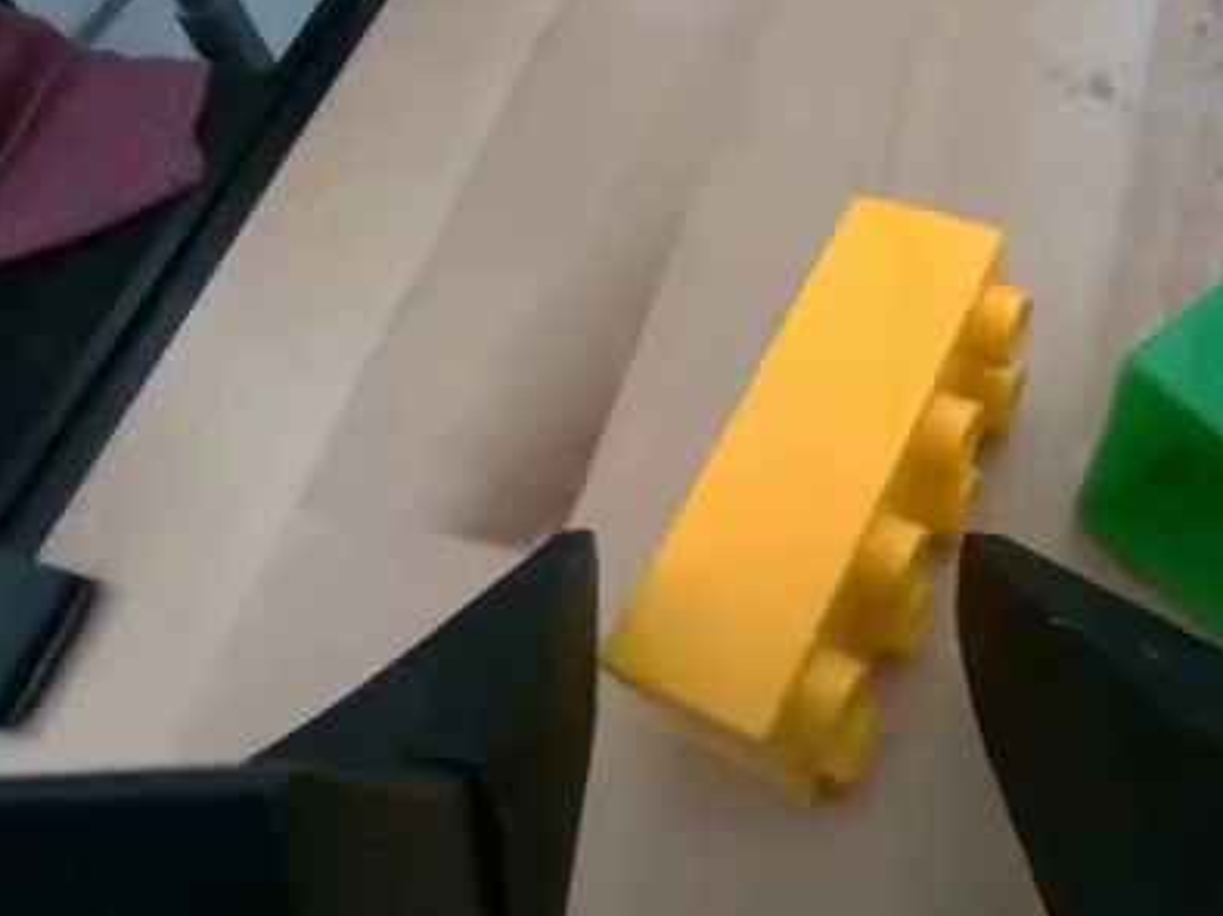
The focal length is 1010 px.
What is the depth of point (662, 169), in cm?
17.9
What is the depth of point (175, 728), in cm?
14.5
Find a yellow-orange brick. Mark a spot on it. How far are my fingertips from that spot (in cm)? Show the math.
Where the fingertips would meet: pixel (791, 575), depth ≈ 10.9 cm
Yellow-orange brick: pixel (780, 600), depth ≈ 9.9 cm
Forward = object depth − fingertip depth = 9.9 − 10.9 = -1.0 cm
Right of the fingertips ≈ -0.2 cm
Down from the fingertips ≈ 0.1 cm
Distance = √(forward² + right² + down²) = √((-1.0)² + (-0.2)² + 0.1²) = 1.0 cm
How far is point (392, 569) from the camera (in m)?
0.150
